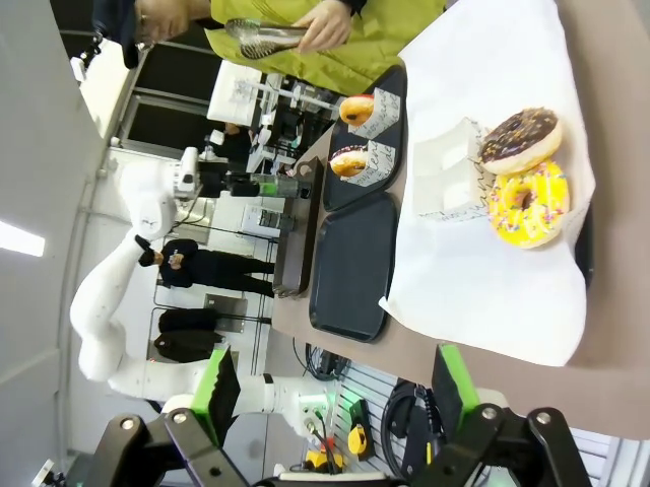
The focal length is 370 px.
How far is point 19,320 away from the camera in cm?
212.8

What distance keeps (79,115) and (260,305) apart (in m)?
2.658

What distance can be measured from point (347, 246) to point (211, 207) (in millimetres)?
3581

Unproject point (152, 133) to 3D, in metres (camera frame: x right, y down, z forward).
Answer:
(-1.951, -1.425, 3.886)

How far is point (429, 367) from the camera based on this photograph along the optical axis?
43.4 centimetres

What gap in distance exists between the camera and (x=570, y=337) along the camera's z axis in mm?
237

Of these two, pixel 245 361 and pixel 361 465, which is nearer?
pixel 361 465

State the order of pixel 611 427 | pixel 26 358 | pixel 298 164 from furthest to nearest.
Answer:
pixel 26 358 > pixel 298 164 > pixel 611 427

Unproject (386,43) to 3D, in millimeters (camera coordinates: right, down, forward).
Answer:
(133, -420, 645)

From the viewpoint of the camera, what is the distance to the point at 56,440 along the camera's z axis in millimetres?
2828

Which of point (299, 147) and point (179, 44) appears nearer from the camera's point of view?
point (299, 147)

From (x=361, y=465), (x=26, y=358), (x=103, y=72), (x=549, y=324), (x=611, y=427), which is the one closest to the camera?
(x=611, y=427)

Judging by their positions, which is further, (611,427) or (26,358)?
(26,358)

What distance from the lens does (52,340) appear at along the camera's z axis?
9.236ft

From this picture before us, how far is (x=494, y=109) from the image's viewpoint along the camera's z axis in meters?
0.359

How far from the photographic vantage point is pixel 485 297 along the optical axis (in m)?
0.338

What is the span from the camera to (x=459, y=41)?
396 millimetres

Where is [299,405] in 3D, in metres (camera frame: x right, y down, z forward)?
(-0.052, 0.386, 0.897)

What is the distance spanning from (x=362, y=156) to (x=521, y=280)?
0.369 metres

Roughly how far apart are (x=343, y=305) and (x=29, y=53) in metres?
2.278

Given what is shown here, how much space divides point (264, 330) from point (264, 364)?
39.1 cm

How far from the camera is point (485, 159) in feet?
0.917

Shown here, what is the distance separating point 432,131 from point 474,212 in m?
0.157
